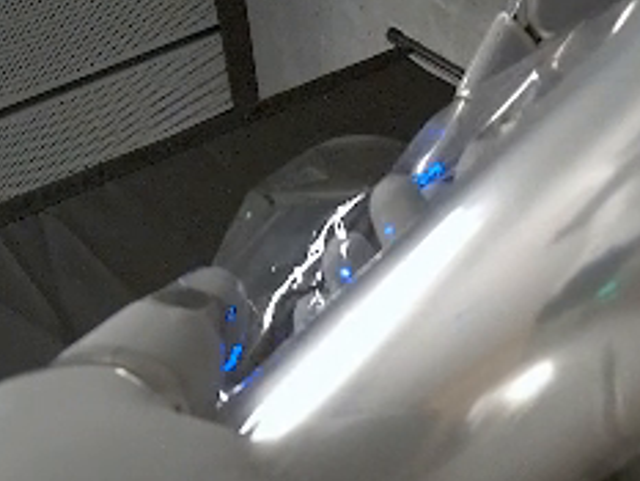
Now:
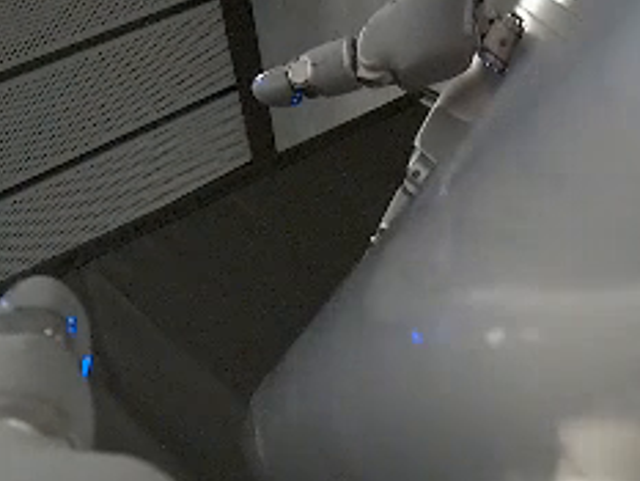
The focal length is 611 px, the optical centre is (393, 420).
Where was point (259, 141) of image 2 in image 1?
[240, 86]
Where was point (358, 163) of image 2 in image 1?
[340, 119]
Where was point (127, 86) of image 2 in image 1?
[100, 19]
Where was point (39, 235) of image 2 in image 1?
[3, 173]
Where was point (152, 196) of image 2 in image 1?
[125, 140]
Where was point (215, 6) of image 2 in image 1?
out of view
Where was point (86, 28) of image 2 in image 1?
out of view
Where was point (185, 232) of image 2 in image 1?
[152, 180]
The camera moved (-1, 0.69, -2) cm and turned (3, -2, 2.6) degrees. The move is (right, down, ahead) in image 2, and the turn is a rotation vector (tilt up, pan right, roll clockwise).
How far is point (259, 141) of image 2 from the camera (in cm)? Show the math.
Match in image 1: (240, 86)
Lens distortion: small, but non-square pixels can throw off triangulation
Depth ≈ 159.8 cm
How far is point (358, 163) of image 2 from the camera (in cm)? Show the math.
Match in image 1: (340, 119)
Lens distortion: small, but non-square pixels can throw off triangulation
Depth ≈ 89.6 cm
